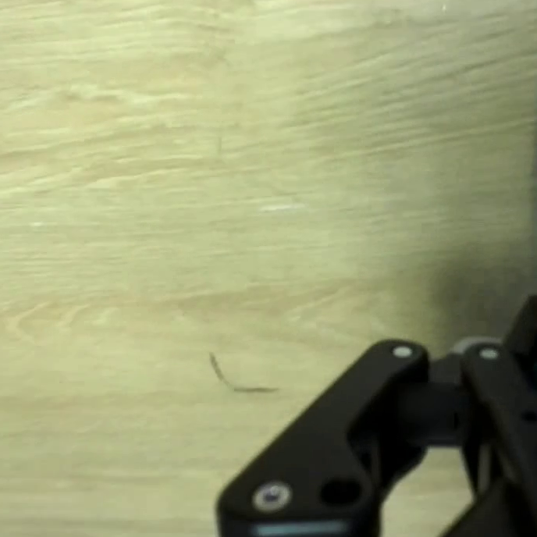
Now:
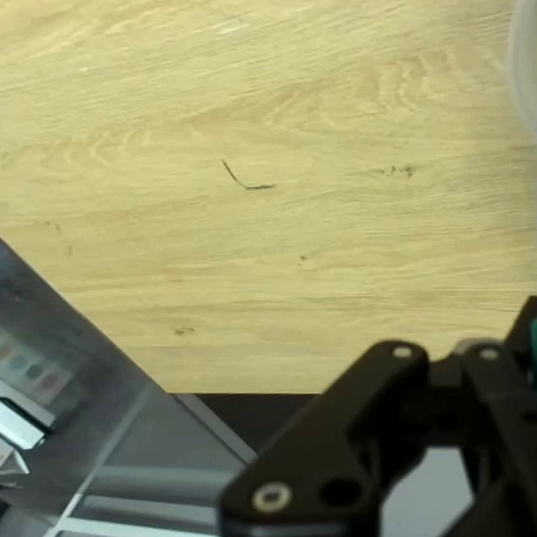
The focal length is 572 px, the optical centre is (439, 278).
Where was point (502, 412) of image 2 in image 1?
on the gripper
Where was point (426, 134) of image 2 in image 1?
hidden
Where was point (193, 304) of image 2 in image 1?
[102, 518]
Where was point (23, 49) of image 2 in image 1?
out of view
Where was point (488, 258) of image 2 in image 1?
out of view
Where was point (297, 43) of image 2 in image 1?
[366, 234]
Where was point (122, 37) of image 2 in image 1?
[111, 195]
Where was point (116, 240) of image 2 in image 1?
[9, 433]
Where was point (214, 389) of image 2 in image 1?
out of view
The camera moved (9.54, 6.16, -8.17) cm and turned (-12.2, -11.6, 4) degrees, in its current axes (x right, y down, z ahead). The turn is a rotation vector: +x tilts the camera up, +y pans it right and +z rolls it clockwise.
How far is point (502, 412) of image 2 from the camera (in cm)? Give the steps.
Same point in image 1: it moves with the camera, so can't triangulate
Estimated depth ~ 10.0 cm
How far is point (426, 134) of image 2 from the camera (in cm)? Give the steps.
Same point in image 1: hidden, so can't triangulate
Estimated depth ~ 34.8 cm
